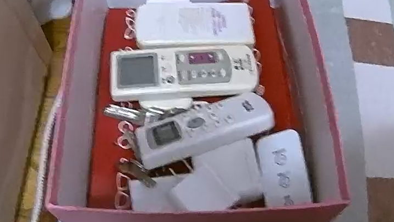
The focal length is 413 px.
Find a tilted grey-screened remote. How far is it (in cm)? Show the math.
Pixel: (204, 131)
Edges: (137, 151), (269, 105)
Apparent size = sqrt((269 - 137)^2 + (151 - 105)^2) = 140 px
True size ≈ 12.5 cm
Distance from the camera = focal length * true size / apparent size = 413 * 12.5 / 140 = 36.9 cm
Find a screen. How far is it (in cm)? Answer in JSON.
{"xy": [138, 71], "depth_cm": 39.3}
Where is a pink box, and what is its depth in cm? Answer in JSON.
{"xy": [82, 113], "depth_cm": 36.0}
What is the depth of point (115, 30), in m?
0.45
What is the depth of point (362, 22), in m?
0.43
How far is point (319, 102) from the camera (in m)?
0.30
